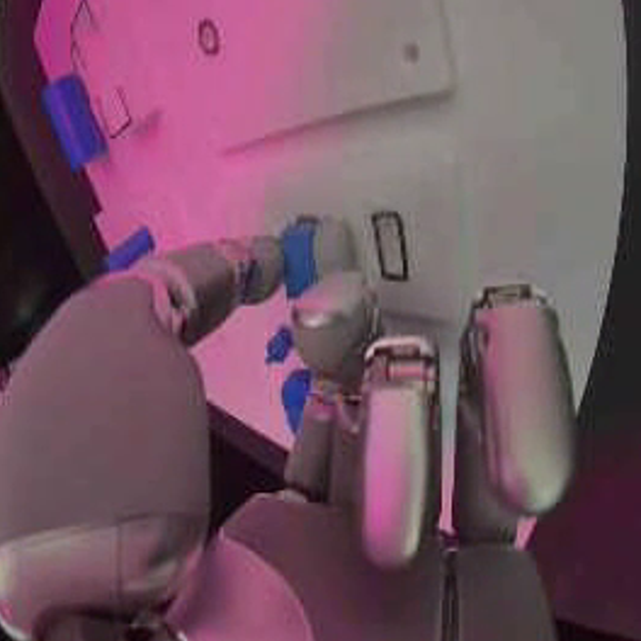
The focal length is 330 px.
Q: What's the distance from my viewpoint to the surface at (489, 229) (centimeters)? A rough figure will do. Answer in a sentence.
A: The surface at (489, 229) has a depth from the camera of 11 centimeters.
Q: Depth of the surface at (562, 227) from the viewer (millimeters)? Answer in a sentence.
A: The surface at (562, 227) is at a depth of 92 millimeters.
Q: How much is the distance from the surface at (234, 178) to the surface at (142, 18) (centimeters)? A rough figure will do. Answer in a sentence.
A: The straight-line distance between the surface at (234, 178) and the surface at (142, 18) is 9 centimeters.
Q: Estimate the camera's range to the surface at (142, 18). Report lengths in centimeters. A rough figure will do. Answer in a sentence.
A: Measured from the camera, the surface at (142, 18) is 13 centimeters away.
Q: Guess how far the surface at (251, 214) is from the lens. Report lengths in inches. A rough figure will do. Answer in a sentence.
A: The surface at (251, 214) sits 6 inches from the camera.
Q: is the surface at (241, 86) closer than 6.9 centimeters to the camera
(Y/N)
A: N
